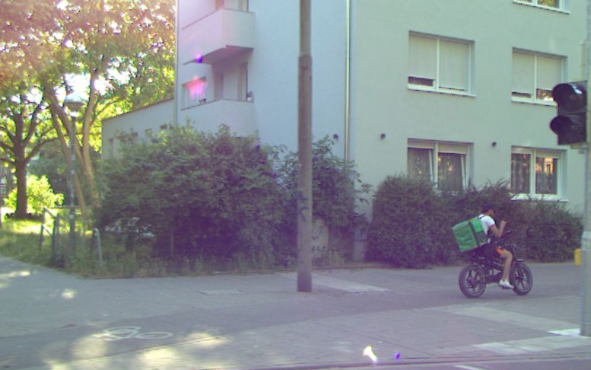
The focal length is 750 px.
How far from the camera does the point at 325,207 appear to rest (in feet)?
59.4

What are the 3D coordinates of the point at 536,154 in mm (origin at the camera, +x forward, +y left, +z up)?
(23731, -7613, 913)

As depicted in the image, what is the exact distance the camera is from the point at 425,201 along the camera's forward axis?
18.3m

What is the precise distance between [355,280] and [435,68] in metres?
8.82

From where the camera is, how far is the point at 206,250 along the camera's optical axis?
1741 cm

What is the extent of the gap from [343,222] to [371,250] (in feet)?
3.27

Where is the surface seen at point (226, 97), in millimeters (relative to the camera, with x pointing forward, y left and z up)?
(23938, 2201, 2682)

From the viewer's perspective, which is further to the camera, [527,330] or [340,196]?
[340,196]

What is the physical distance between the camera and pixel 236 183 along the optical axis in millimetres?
16668

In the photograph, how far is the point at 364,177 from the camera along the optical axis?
1962 cm

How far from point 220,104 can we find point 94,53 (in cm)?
1806

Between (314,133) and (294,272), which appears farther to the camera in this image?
(314,133)

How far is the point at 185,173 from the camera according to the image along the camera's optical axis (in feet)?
52.8

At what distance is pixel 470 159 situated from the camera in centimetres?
2153

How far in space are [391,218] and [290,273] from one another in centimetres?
381

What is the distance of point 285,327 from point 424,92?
41.7ft

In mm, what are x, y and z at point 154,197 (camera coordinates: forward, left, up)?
(15747, 2966, -251)

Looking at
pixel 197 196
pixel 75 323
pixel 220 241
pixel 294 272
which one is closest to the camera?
pixel 75 323

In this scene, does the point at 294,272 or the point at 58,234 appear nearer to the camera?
the point at 294,272

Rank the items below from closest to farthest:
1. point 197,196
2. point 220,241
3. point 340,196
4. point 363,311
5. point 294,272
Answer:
point 363,311, point 294,272, point 197,196, point 220,241, point 340,196

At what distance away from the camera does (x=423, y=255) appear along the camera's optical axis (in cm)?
1868

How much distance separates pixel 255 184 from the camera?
1729 cm

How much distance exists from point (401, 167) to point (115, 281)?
9344 mm
